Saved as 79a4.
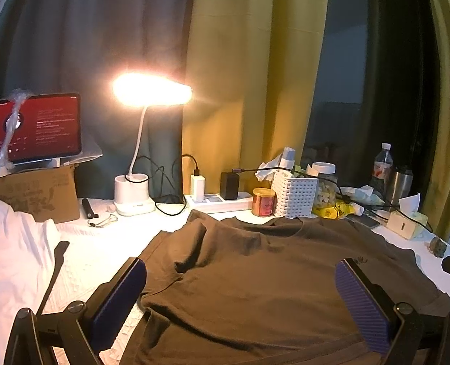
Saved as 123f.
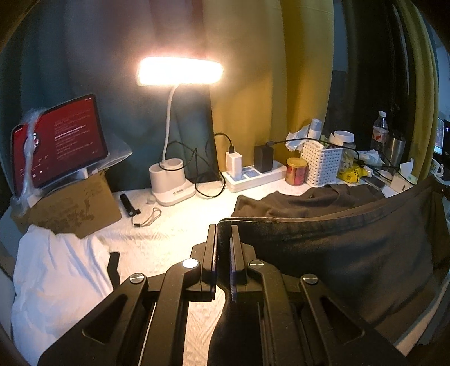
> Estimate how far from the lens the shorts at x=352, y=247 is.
roughly 0.121 m
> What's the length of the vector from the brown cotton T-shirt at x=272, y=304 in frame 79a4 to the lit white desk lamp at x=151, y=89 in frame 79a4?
roughly 0.402 m
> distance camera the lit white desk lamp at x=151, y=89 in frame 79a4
roughly 0.364 m
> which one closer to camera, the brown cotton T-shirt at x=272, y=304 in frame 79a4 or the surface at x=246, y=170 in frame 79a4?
the brown cotton T-shirt at x=272, y=304 in frame 79a4
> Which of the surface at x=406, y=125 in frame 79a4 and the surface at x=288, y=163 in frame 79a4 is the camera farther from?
the surface at x=406, y=125 in frame 79a4
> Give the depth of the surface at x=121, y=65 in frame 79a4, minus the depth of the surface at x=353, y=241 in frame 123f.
0.292 m
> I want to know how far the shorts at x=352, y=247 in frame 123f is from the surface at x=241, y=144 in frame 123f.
roughly 0.363 m
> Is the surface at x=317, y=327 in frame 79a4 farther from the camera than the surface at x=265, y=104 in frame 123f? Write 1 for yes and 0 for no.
0
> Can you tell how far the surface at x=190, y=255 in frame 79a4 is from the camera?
roughly 0.336 m
